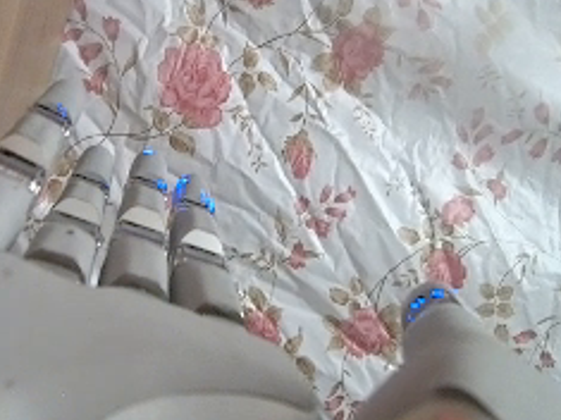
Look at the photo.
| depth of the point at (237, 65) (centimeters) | 54.6 |
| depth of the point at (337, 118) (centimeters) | 57.8 |
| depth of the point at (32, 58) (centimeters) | 39.9 |
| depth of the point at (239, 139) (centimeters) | 54.8 |
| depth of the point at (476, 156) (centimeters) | 62.3 |
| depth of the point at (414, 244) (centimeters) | 60.2 |
